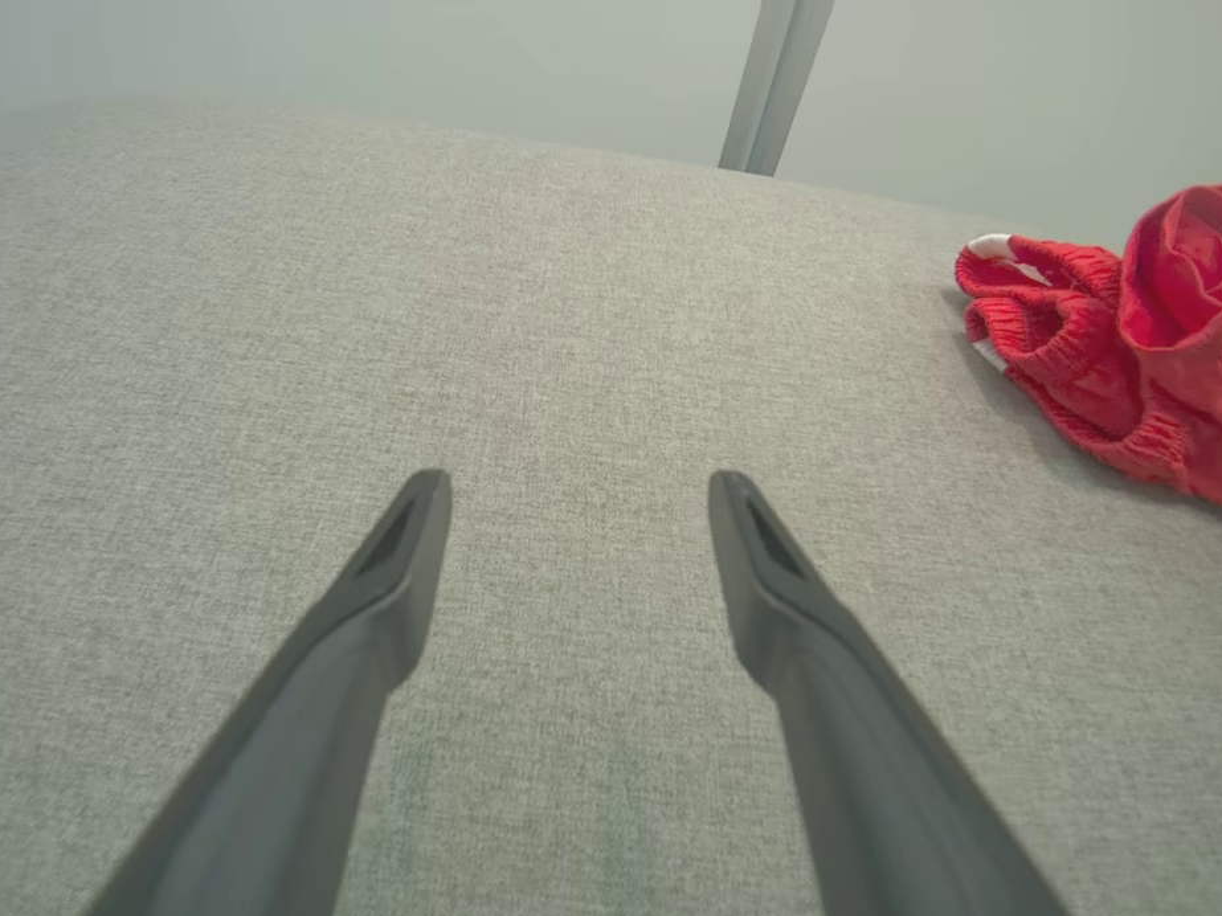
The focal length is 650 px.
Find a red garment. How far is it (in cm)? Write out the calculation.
Location: (1163, 352)
Opposite edges: (1181, 192), (1181, 490)
Size in the image = 490 - 192 = 298 px
Real size ≈ 9.9 cm
Depth = focal length * real size / size in the image = 650 * 9.9 / 298 = 21.6 cm
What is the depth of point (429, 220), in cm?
29.5
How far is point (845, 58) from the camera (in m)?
0.65
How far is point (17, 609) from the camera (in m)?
0.15
